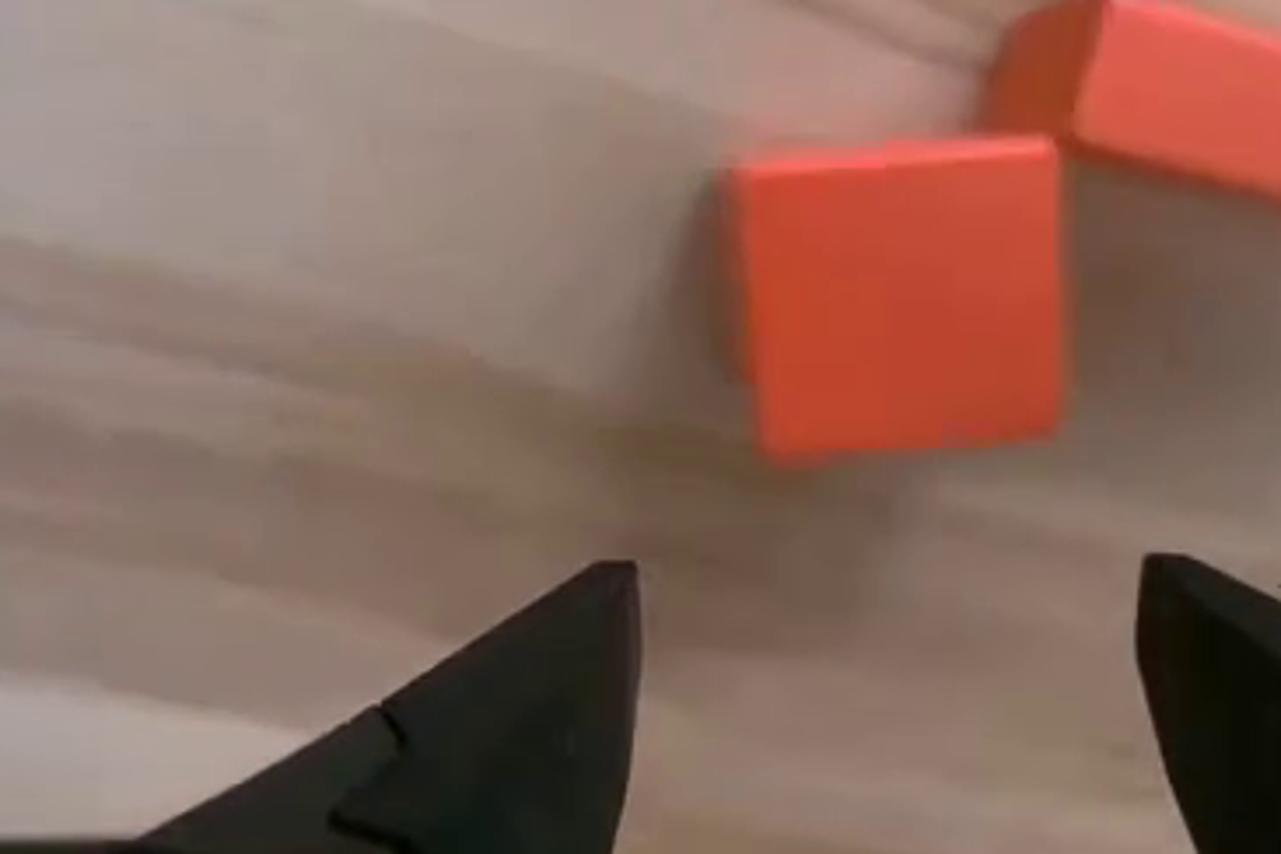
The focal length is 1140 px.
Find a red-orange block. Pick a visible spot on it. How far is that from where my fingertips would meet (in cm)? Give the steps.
Where the fingertips would meet: pixel (907, 603), depth: about 10.9 cm
Red-orange block: pixel (901, 288), depth: about 10.8 cm
Ahead = object depth - fingertip depth = 10.8 - 10.9 = -0.1 cm
Right of the fingertips: about -0.1 cm
Down from the fingertips: about -3.0 cm
Distance = sqrt(ahead^2 + right^2 + down^2) = sqrt((-0.1)^2 + (-0.1)^2 + (-3.0)^2) = 3.0 cm
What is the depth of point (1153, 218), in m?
0.141
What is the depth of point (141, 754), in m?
0.143
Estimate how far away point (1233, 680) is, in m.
0.087
